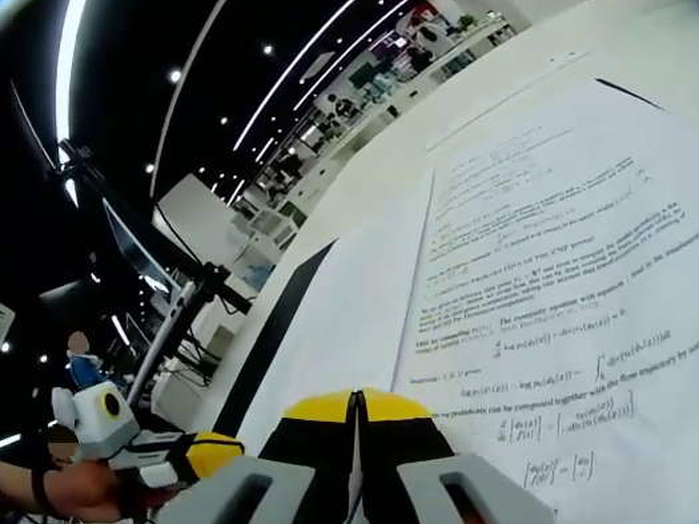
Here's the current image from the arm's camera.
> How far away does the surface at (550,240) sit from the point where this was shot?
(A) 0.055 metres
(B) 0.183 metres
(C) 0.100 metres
C
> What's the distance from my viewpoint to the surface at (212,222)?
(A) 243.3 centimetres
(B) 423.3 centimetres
B
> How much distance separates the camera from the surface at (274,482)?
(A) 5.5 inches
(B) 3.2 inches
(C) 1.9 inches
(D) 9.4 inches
C
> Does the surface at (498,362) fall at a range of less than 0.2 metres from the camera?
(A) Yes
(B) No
A
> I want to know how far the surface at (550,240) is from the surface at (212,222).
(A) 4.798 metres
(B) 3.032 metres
A
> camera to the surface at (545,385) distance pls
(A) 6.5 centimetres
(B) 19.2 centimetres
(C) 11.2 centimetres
A
